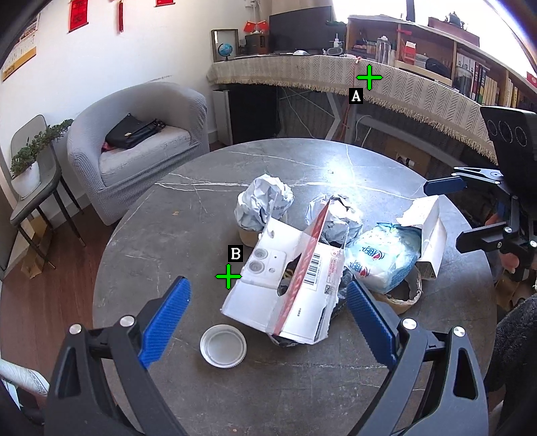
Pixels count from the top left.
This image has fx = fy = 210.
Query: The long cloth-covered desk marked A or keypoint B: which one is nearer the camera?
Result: keypoint B
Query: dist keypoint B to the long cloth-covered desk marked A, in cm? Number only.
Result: 85.7
